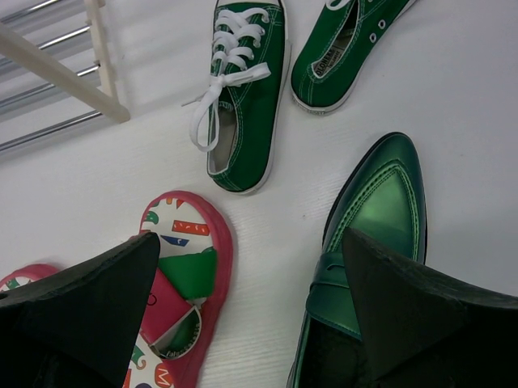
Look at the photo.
Splitting the picture with one vertical line so the dark teal slip-on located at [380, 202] and the flip-flop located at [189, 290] land on different sides, which side gets the dark teal slip-on: left or right?
Answer: right
A curtain drawn across the picture starting from the left side would cover which first, the flip-flop or the dark teal slip-on?
Answer: the flip-flop
Scanning upward from the bottom edge of the image, which of the green sneaker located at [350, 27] or the flip-flop do you hit last?
Answer: the green sneaker
Which side of the green sneaker is its far side from the gripper, right or left, as the camera sees it?
Answer: right
On which side of the green sneaker, left or right as the camera sees it, should a brace go so it doesn't tip when the gripper pushes it sideways?
Answer: right
